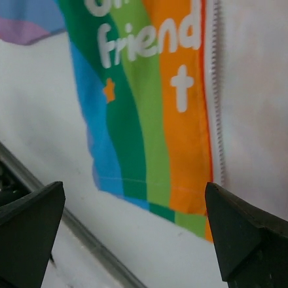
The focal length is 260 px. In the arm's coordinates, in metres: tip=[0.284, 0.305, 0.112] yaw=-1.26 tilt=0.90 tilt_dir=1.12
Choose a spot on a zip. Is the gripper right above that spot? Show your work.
Zip: at (214, 98)
Spot straight below the gripper: (203, 158)
Error right in the image ≈ 0.005 m
Error up in the image ≈ 0.047 m
Image right, in the arm's axes = (cos(yaw), sin(yaw)) = (cos(-1.26), sin(-1.26)) = (0.306, -0.952)
Image up, in the arm's axes = (-sin(yaw), cos(yaw)) = (0.952, 0.306)
Move = error right × image right + error up × image up = 0.005 × (0.306, -0.952) + 0.047 × (0.952, 0.306) = (0.046, 0.010) m
New position = tip + move = (0.284, 0.305) + (0.046, 0.010) = (0.330, 0.315) m
Distance to move = √(0.046² + 0.010²) = 0.047 m
Lined up (within 0.02 m)? 0.047 ≥ 0.02, so no
